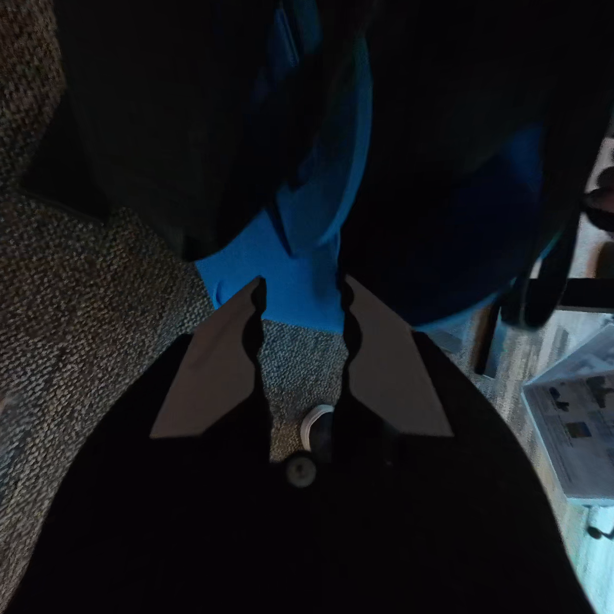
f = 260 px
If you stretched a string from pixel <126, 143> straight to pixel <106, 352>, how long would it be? Approximately 34.5 centimetres
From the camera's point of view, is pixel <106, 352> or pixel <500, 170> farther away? Pixel <106, 352>
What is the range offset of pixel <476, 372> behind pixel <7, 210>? Approximately 51.6 centimetres
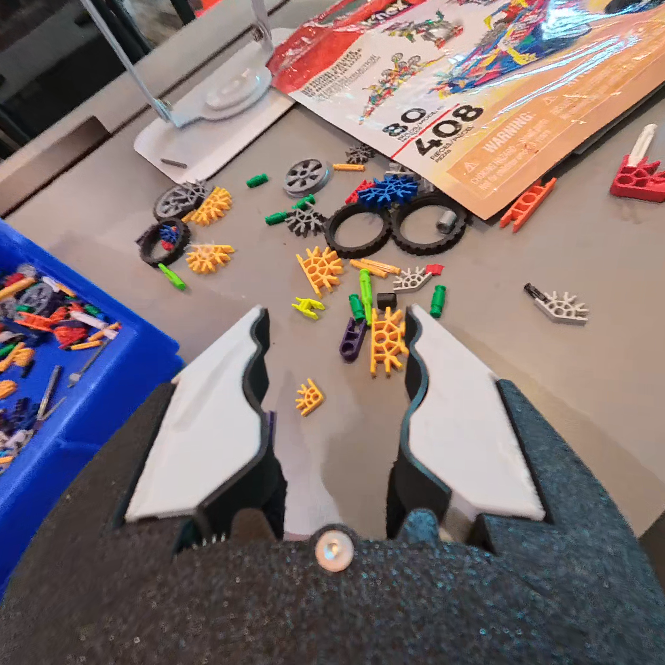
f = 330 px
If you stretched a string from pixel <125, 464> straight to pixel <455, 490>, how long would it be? Approximately 6.8 centimetres
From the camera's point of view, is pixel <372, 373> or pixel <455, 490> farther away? Pixel <372, 373>
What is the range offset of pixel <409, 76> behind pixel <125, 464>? Approximately 20.1 centimetres
